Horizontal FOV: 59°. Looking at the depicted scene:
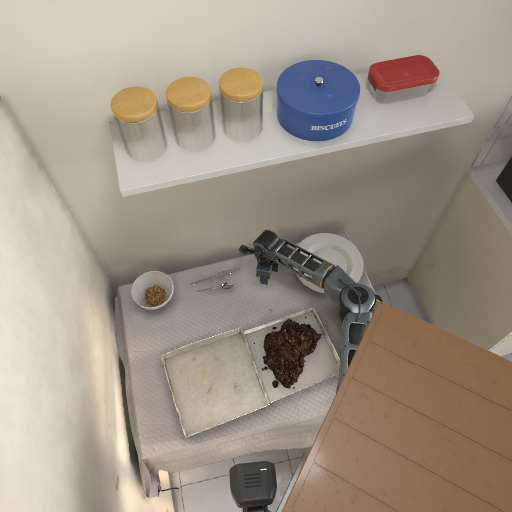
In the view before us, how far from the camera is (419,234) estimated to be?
7.095 ft

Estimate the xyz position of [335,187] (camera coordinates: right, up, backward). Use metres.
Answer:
(0.292, 0.251, -1.658)

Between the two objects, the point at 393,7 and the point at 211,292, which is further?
the point at 211,292

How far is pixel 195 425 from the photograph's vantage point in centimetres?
143.5

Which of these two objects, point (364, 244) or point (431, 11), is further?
point (364, 244)

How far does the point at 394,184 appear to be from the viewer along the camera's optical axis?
1.75 m

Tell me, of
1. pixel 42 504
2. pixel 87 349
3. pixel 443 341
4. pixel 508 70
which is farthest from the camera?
pixel 508 70

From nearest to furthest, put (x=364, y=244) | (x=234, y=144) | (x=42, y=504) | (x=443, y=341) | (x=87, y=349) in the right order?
1. (x=42, y=504)
2. (x=443, y=341)
3. (x=234, y=144)
4. (x=87, y=349)
5. (x=364, y=244)

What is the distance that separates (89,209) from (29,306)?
0.57 metres

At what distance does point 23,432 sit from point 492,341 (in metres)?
1.82

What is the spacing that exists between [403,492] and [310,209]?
3.594 feet

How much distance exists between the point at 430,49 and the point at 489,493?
3.566ft

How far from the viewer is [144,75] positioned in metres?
1.07

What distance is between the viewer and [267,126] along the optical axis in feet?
3.72

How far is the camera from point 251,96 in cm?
99.2

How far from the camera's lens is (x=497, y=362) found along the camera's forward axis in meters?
0.95

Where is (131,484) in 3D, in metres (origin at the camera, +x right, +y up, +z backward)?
(-0.371, -0.681, -1.346)

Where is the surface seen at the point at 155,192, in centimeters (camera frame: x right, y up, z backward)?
(-31.5, 19.9, -141.7)

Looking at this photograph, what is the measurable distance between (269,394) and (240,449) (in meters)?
0.21

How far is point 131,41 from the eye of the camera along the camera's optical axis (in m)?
0.99

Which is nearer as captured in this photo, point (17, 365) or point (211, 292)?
point (17, 365)

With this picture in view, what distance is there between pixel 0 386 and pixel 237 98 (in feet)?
2.34

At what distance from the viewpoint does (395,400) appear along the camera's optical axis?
2.993ft
